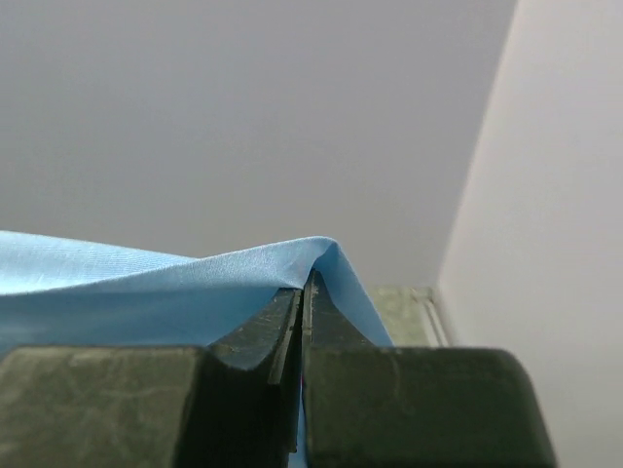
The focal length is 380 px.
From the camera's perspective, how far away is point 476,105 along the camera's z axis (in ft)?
2.049

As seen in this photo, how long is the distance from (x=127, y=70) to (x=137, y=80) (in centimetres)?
1.8

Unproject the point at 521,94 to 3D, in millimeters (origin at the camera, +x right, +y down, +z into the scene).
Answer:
(284, -194, 533)

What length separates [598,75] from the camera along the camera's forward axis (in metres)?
0.397

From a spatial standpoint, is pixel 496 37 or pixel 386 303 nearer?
pixel 496 37

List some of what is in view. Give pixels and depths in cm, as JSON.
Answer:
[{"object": "cloth", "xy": [146, 283], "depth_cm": 13.2}]

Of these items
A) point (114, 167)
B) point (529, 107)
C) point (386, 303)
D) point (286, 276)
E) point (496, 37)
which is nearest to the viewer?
point (286, 276)

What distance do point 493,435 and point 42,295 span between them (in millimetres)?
154

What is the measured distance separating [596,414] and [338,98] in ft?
1.739

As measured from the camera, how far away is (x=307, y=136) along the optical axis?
640mm

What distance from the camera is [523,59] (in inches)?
20.69

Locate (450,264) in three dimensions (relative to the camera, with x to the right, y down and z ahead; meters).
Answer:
(0.278, 0.069, 0.811)

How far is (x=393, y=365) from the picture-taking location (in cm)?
3.3

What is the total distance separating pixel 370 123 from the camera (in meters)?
0.633

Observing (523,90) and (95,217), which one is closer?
(523,90)

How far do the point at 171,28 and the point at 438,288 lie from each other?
0.719 metres

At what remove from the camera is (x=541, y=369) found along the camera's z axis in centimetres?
50.6

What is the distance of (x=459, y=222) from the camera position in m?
0.755
